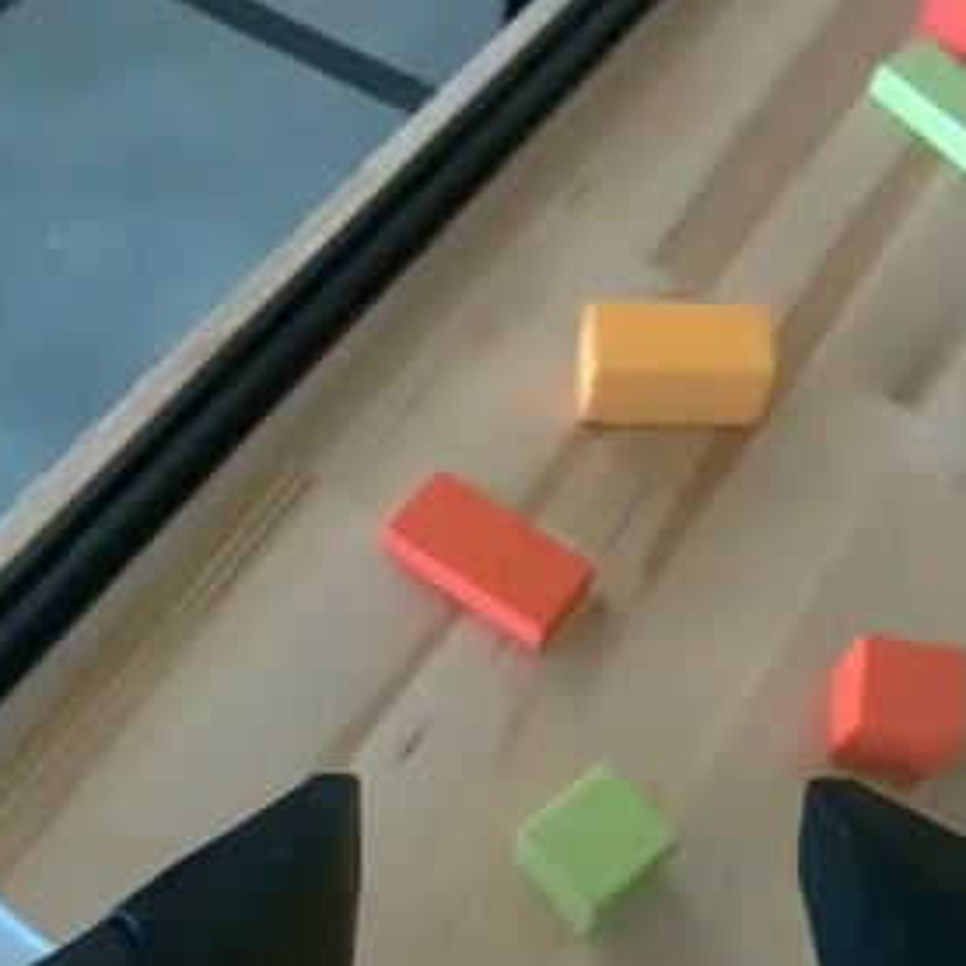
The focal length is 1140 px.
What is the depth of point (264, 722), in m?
0.337
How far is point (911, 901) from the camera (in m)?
0.085
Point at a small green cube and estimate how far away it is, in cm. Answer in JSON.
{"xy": [593, 841], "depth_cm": 29.5}
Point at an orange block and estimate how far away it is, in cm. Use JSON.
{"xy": [677, 358], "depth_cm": 36.7}
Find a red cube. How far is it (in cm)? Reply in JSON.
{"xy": [897, 701], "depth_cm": 31.7}
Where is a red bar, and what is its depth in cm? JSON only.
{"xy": [488, 554], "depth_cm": 34.9}
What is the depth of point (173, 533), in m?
0.364
